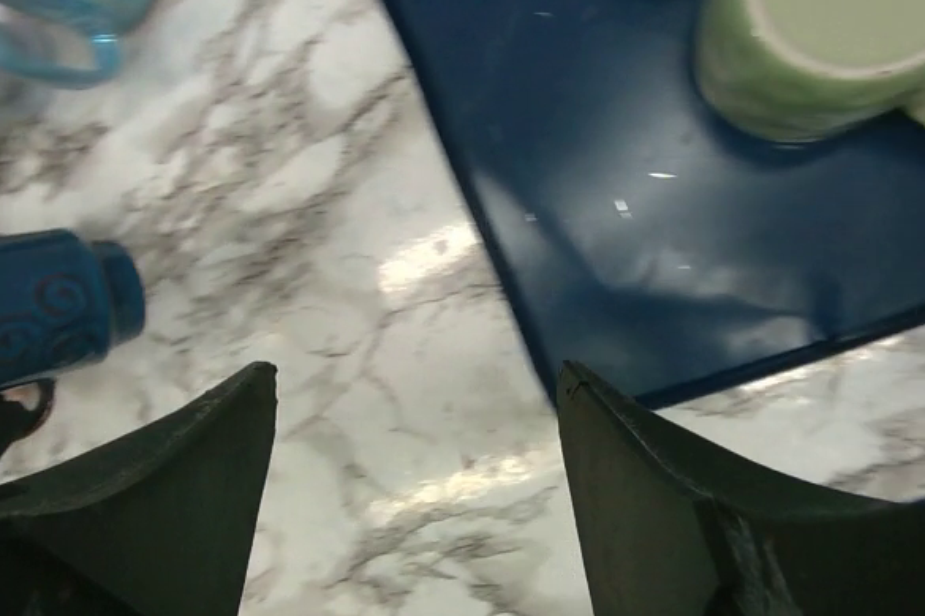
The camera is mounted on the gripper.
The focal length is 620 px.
[request] Would taping a card over the right half of the image leave the glossy dark blue tray near (691,258) mostly uncovered?
[reply] no
[request] Pulling the dark mug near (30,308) toward the side edge of the photo it's farthest from: left or right?
[reply] right
[request] Where would you grab the dark mug, its right or left side, to pull it in toward the middle of the image?
[reply] right
